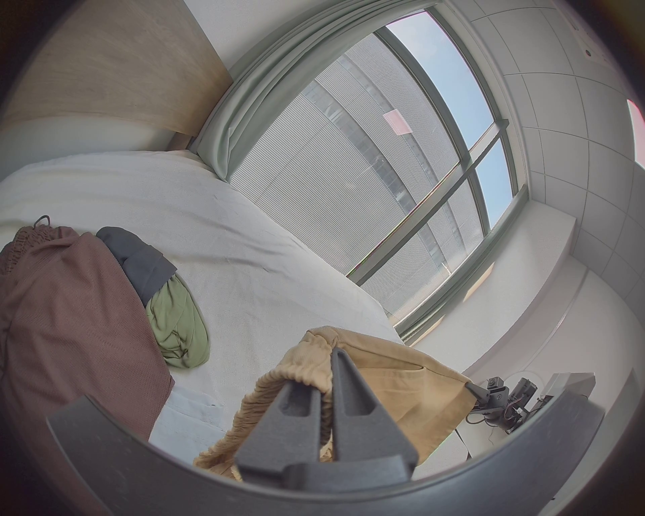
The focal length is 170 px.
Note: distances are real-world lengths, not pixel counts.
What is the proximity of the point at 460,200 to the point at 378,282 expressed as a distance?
3.986 ft

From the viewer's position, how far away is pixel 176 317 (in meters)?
0.20

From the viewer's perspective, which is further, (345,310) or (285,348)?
(345,310)

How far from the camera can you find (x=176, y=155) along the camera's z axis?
1.928 ft

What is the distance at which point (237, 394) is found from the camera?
215 millimetres

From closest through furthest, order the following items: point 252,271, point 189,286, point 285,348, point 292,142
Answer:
1. point 189,286
2. point 285,348
3. point 252,271
4. point 292,142

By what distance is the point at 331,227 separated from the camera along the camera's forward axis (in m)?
1.37

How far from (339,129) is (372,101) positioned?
345 millimetres

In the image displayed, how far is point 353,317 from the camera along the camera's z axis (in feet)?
2.78

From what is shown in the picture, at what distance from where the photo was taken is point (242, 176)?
1.03m

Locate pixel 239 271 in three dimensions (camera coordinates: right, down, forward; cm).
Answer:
(-22.9, 3.7, 45.1)

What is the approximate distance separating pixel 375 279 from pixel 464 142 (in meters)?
1.59

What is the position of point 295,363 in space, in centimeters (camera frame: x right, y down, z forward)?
(-1.1, 4.3, 6.4)

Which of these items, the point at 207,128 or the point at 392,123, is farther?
the point at 392,123

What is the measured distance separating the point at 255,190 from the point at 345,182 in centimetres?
65.0

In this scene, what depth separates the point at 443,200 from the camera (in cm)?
130.4

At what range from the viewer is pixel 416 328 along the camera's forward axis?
1815 millimetres

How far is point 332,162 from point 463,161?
134.7cm

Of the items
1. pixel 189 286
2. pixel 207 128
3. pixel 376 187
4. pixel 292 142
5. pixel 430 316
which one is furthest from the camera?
pixel 430 316

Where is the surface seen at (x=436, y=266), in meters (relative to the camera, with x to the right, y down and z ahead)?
(1.292, 0.092, 1.749)

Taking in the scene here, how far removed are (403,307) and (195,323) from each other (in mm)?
2113

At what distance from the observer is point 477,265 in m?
1.63

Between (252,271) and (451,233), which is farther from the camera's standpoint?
(451,233)
